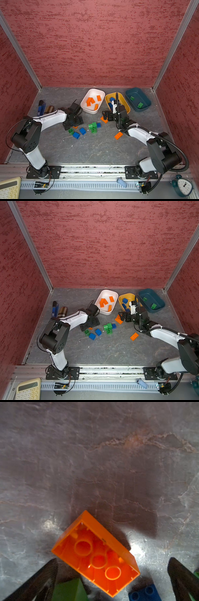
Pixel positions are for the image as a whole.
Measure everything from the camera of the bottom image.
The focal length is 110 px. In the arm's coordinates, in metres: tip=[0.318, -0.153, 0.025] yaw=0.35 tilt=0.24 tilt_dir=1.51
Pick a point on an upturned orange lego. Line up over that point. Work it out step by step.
Upturned orange lego: pixel (95, 553)
Going straight down, the gripper lands at: (111, 565)
Offset right in the picture ≈ -0.012 m
Offset up in the picture ≈ 0.014 m
Picture right, in the arm's axes = (cos(yaw), sin(yaw)) = (cos(0.35), sin(0.35)) = (0.939, 0.343)
Picture up, in the arm's axes = (-sin(yaw), cos(yaw)) = (-0.343, 0.939)
Move = offset right × picture right + offset up × picture up = -0.012 × (0.939, 0.343) + 0.014 × (-0.343, 0.939) = (-0.016, 0.009) m
Target = tip + move = (0.318, -0.153) + (-0.016, 0.009) = (0.302, -0.144) m
Distance to move = √((-0.016)² + 0.009²) = 0.018 m
Lined up before the move (within 0.02 m)? 0.018 < 0.02, so yes
